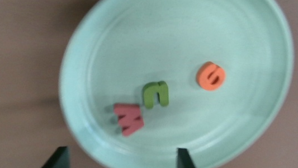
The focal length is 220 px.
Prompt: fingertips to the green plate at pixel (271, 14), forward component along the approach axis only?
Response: Roughly 0.7 in ahead of the tips.

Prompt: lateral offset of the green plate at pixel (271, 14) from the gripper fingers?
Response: Around 4.6 in right.

